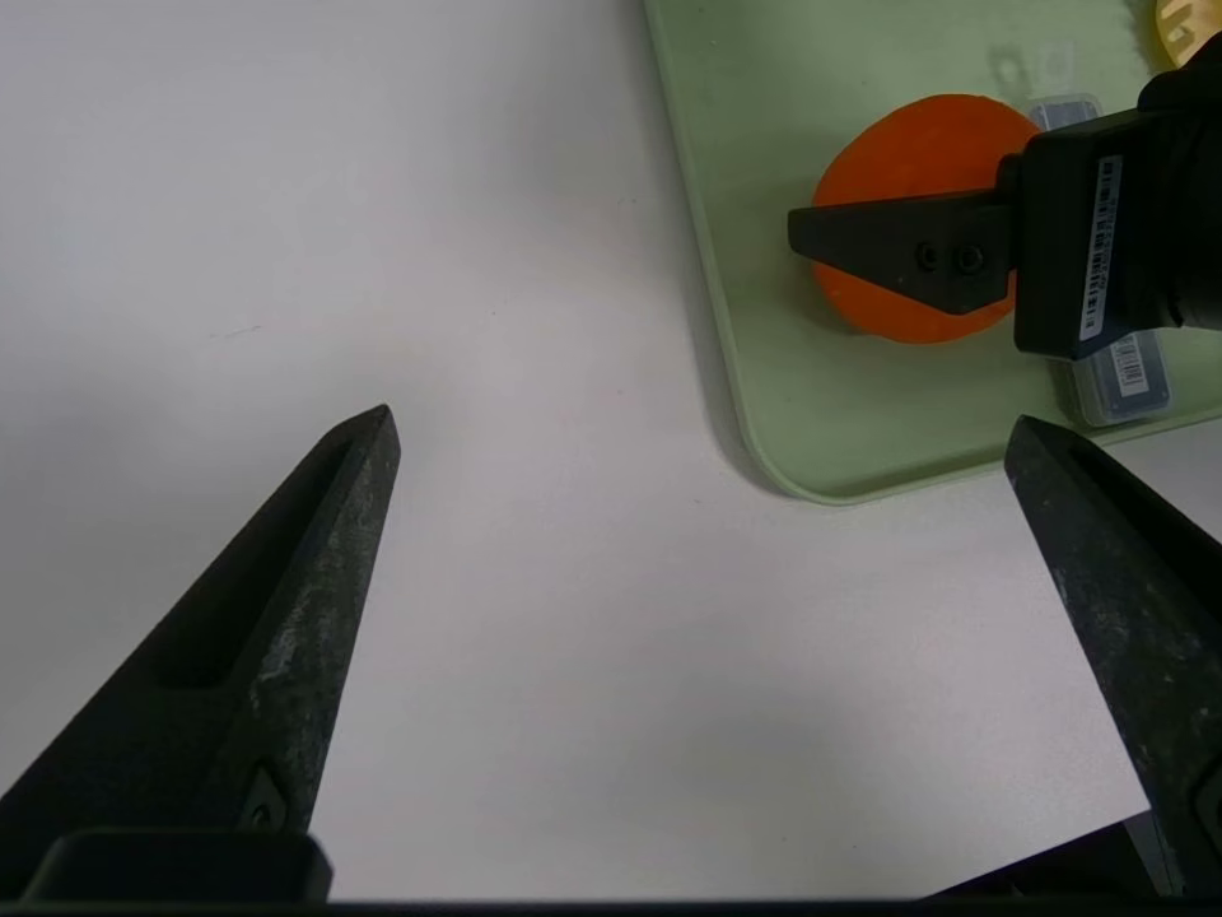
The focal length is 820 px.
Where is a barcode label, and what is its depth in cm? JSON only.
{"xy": [1110, 167], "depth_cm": 17.7}
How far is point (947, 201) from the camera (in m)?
0.191
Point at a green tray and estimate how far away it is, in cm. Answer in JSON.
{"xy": [877, 415], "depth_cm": 29.4}
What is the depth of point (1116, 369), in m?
0.301
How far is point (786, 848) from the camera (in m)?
0.276
